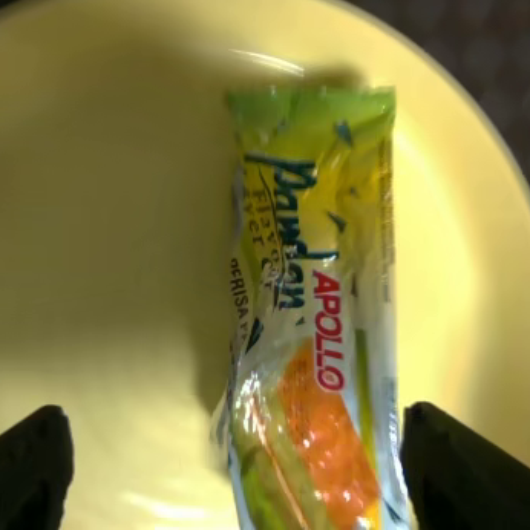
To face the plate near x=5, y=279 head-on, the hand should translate 5.6 cm to the left and 1.2 cm up.
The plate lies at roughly 12.4 cm from the camera.
